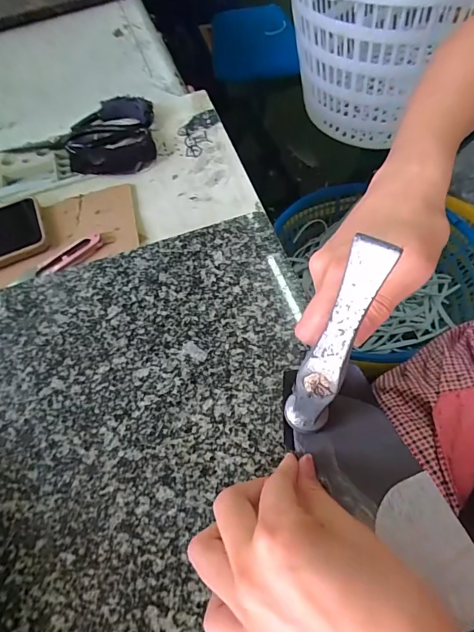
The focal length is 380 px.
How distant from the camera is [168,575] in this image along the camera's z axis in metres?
0.23

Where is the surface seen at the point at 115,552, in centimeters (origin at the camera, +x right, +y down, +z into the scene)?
(-7.8, 15.1, 24.3)

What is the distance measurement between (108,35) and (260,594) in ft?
2.77

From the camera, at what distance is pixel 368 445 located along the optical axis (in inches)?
10.13

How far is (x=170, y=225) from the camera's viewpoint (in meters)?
0.40

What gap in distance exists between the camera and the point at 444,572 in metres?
0.20

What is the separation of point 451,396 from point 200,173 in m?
0.35

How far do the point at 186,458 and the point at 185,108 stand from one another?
43.2 cm

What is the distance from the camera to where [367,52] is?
630 mm

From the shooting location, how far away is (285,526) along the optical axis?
172mm

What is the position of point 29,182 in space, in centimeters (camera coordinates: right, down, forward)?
(-25.1, -16.1, 45.9)

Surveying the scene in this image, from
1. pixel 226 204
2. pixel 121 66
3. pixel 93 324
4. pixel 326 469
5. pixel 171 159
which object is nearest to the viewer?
pixel 326 469

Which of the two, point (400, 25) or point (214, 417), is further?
point (400, 25)

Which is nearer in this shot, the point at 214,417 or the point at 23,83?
the point at 214,417

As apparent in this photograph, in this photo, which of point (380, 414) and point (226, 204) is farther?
point (226, 204)

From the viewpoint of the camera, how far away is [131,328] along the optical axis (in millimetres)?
321

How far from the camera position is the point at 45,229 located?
1.310 feet

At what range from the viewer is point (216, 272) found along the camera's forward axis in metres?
0.34

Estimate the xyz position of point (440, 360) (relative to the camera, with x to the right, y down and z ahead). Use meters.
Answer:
(0.222, 0.049, 0.415)

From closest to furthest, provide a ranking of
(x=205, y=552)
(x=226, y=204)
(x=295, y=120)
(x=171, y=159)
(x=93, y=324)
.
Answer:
(x=205, y=552)
(x=93, y=324)
(x=226, y=204)
(x=171, y=159)
(x=295, y=120)

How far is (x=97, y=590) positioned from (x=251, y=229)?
0.981ft

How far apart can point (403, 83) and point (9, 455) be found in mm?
785

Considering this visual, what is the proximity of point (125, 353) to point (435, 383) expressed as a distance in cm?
31.1
